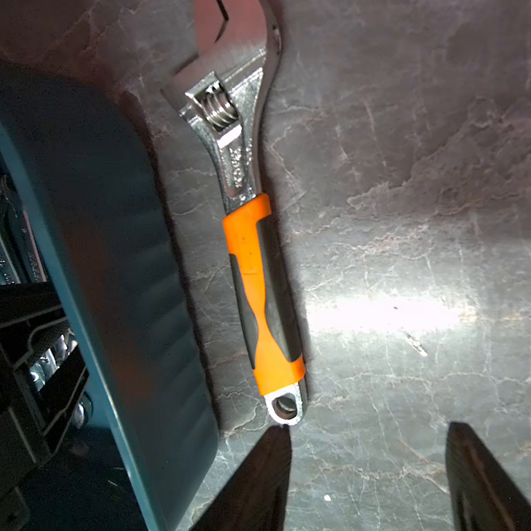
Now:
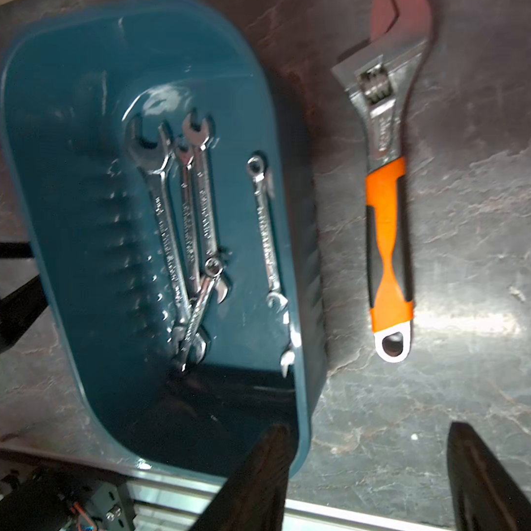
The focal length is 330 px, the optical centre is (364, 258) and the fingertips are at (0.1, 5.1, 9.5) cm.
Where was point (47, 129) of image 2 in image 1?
out of view
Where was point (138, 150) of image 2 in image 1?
out of view
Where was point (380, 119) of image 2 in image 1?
[229, 149]
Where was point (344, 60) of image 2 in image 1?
[176, 76]
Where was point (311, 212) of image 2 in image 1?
[167, 263]
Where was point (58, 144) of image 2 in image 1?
out of view
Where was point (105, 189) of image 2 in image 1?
out of view
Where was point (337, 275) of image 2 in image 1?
[218, 328]
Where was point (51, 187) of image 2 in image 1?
out of view
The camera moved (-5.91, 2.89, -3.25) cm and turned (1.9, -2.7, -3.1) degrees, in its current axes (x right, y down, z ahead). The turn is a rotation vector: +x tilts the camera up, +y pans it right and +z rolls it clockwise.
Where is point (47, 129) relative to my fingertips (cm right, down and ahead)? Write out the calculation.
In image 1: out of view, so can't triangulate
Estimated depth ≈ 19.7 cm
Right of the camera ≈ -19.0 cm
Down from the camera ≈ -7.2 cm
From the fingertips = (right, down, depth) - fingertips = (-19.0, -7.2, 19.7) - (0.1, 5.1, 9.5) = (-19.1, -12.3, 10.2) cm
Between the fingers? no
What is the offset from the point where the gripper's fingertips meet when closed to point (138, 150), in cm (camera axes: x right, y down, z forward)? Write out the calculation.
In image 1: out of view, so can't triangulate
Estimated depth ≈ 23.1 cm
Right of the camera ≈ -15.8 cm
Down from the camera ≈ -7.0 cm
From the fingertips = (right, down, depth) - fingertips = (-15.8, -7.0, 23.1) - (0.1, 5.1, 9.5) = (-15.9, -12.1, 13.6) cm
Between the fingers? no
